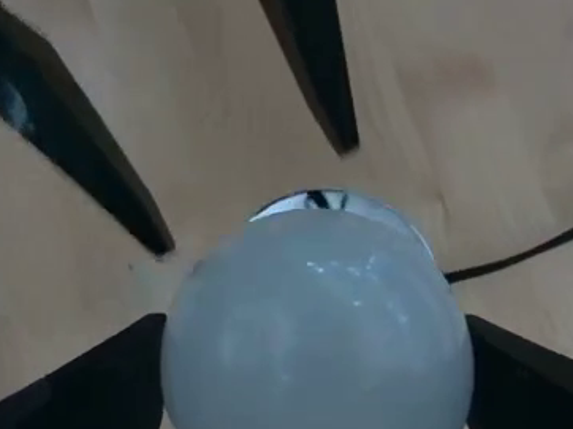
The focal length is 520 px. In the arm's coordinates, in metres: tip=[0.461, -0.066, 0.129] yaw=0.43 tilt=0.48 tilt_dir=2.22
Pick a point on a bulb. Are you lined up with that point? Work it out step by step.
Bulb: pixel (317, 344)
Where the gripper would land: (310, 330)
Gap right in the image ≈ 0.001 m
Gap up in the image ≈ 0.000 m
Image right, in the arm's axes = (cos(yaw), sin(yaw)) = (cos(0.43), sin(0.43)) = (0.909, 0.417)
Image up, in the arm's axes = (-sin(yaw), cos(yaw)) = (-0.417, 0.909)
Move = gap right × image right + gap up × image up = 0.001 × (0.909, 0.417) + 0.000 × (-0.417, 0.909) = (0.001, 0.000) m
New position = tip + move = (0.461, -0.066) + (0.001, 0.000) = (0.462, -0.066) m
Length of the move = √(0.001² + 0.000²) = 0.001 m
Lined up (within 0.02 m)? 0.001 < 0.02, so yes
